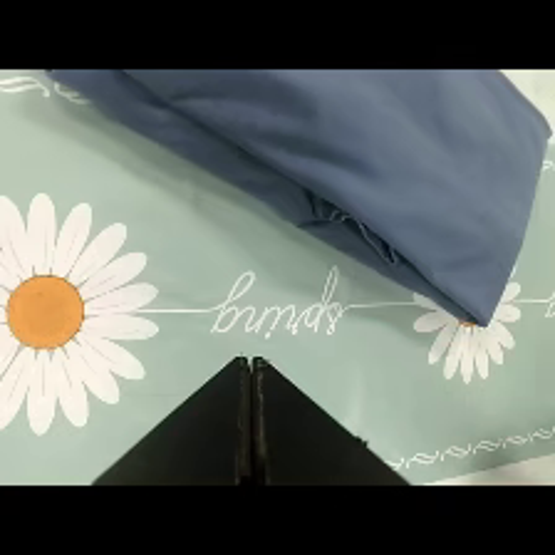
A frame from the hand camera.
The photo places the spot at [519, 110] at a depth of 48.8 cm.
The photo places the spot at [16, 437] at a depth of 29.8 cm.
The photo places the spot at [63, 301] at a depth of 31.0 cm.
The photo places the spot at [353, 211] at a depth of 39.7 cm.
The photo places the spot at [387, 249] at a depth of 41.8 cm.
